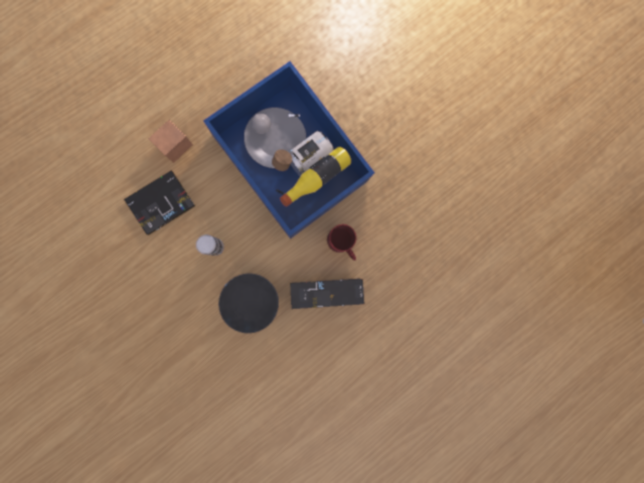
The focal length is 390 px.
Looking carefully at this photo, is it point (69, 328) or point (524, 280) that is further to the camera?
point (524, 280)

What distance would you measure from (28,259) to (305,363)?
864 mm

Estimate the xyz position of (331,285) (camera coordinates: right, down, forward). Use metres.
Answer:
(0.028, 0.126, 1.130)

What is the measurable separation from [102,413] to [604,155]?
1.750 meters

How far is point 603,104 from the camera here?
1.301 meters

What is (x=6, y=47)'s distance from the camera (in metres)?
1.177

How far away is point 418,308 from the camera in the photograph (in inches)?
47.71

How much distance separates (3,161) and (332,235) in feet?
3.267

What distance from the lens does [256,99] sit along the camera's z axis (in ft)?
3.795

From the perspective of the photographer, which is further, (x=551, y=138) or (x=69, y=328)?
(x=551, y=138)

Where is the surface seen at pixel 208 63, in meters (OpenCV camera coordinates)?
(-0.351, -0.551, 1.217)

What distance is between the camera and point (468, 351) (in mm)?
1214

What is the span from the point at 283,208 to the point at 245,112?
1.026 ft

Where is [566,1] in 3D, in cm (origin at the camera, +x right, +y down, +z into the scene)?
(81.9, -80.6, 131.6)

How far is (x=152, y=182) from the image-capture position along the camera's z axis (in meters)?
1.160

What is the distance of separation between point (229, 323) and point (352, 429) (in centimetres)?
48.6

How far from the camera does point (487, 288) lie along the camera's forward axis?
4.041 feet

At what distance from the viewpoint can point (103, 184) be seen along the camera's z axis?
1.170 meters

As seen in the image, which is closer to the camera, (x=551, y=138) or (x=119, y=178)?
(x=119, y=178)

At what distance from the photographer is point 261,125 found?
1.150 m

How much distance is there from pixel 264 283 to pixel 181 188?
1.224ft
